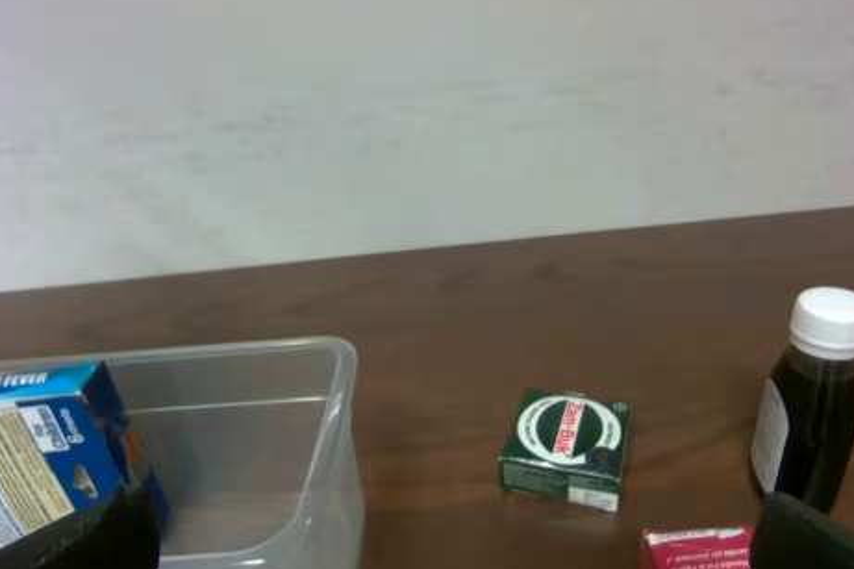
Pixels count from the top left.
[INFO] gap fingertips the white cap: 221 mm
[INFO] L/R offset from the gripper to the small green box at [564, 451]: right: 56 mm
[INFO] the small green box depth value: 315 mm
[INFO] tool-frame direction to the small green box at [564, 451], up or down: down
